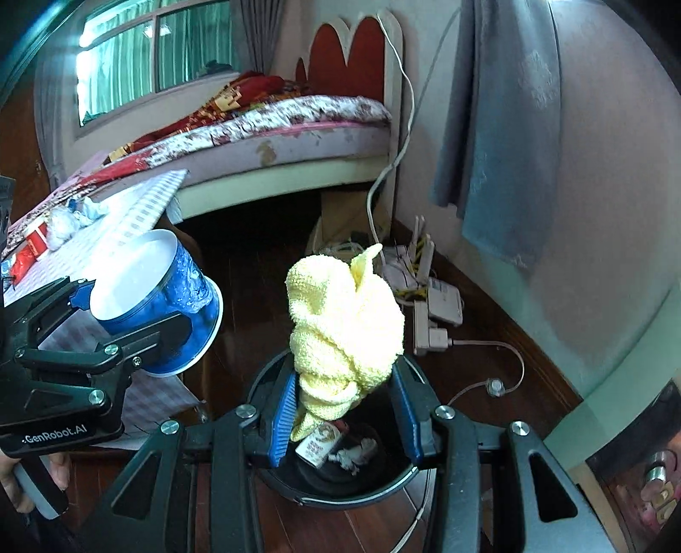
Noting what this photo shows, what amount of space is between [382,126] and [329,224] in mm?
415

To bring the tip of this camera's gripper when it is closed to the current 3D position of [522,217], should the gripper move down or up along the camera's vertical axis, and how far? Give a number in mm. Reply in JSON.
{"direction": "up", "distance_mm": 158}

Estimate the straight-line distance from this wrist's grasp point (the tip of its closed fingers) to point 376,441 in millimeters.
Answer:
404

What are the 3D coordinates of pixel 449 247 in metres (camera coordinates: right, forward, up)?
(0.342, 0.779, 0.145)

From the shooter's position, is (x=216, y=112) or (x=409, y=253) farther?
(x=216, y=112)

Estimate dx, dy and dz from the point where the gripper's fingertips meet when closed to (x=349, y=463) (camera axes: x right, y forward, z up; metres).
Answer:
(0.012, 0.275, -0.274)

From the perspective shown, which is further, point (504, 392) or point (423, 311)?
point (423, 311)

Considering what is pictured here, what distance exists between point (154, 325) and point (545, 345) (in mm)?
726

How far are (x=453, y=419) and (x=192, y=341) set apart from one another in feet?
0.415

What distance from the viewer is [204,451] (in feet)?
0.198

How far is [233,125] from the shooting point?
601mm

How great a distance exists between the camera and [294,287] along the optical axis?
132mm

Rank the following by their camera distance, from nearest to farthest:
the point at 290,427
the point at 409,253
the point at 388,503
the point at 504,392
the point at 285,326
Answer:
the point at 290,427
the point at 388,503
the point at 504,392
the point at 285,326
the point at 409,253

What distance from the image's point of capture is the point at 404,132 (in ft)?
2.531

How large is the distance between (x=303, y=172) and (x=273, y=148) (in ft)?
0.440

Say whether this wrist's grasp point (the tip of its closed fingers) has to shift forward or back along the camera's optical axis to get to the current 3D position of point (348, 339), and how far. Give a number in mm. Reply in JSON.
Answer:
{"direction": "back", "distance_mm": 30}

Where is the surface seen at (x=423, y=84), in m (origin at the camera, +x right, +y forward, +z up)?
(0.255, 0.602, 0.657)

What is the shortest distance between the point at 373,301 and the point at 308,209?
1053 mm

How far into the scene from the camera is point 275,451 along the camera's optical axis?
66mm

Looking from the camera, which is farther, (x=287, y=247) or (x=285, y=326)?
(x=287, y=247)

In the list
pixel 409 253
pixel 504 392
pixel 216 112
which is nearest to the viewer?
pixel 504 392

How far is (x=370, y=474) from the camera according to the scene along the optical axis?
39.7 centimetres

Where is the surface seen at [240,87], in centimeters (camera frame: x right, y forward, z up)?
(-59.4, 108.8, 119.1)

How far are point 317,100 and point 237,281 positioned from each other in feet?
2.208

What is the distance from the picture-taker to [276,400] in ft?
0.268

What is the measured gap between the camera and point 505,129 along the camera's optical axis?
0.298 metres

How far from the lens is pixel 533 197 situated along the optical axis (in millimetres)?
310
